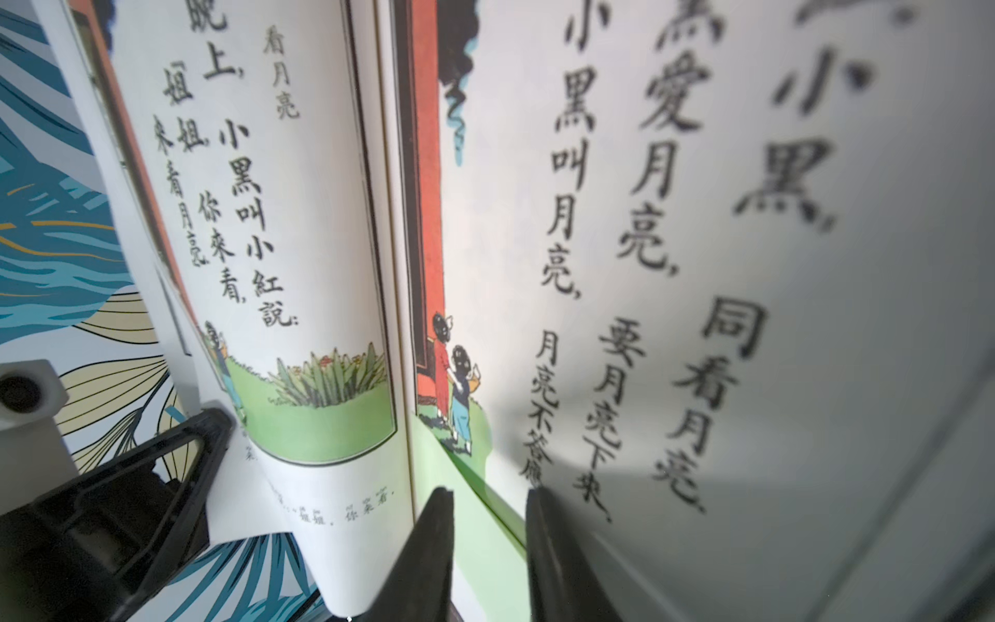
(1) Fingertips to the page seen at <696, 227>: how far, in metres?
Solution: Something like 0.081 metres.
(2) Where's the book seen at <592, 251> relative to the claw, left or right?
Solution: right
